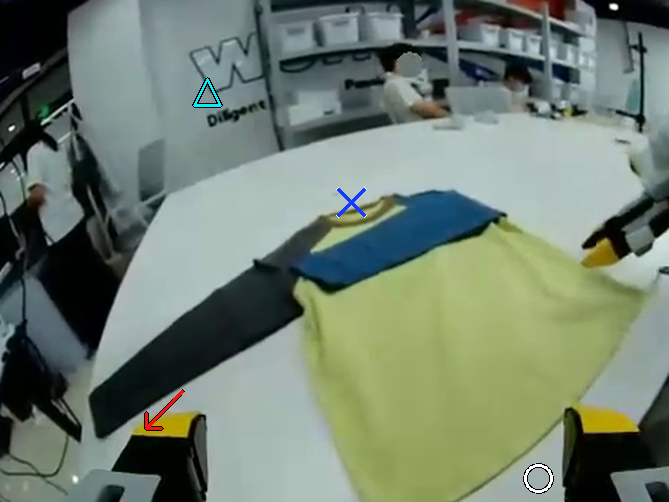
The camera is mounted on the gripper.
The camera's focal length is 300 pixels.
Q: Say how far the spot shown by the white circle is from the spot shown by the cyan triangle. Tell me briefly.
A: Looks like 2.828 metres.
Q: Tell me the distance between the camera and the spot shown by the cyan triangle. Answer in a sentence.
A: The camera is 2.173 metres from the spot shown by the cyan triangle.
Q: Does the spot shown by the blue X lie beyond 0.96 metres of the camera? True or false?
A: False.
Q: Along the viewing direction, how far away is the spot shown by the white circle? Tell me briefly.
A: About 0.127 metres from the camera.
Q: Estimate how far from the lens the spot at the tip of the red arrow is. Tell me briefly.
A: Somewhere near 0.077 metres.
